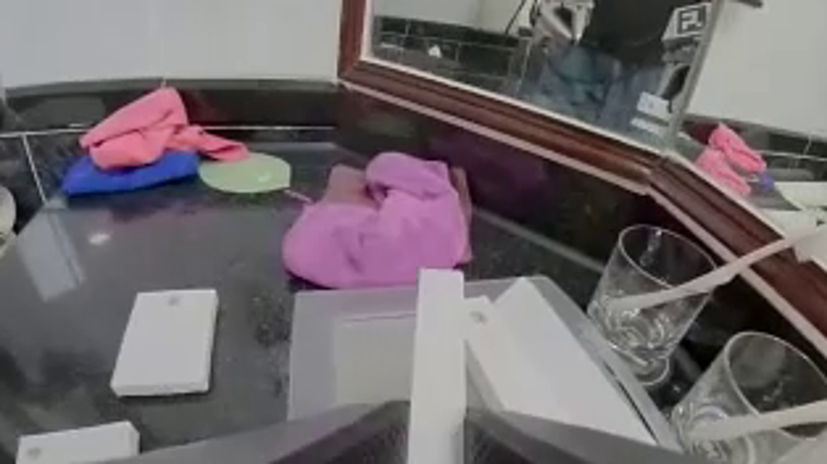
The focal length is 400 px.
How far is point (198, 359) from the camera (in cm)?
22.3
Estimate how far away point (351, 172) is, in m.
0.466
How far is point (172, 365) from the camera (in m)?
0.215
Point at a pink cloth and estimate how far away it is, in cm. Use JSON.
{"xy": [375, 233], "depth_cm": 31.9}
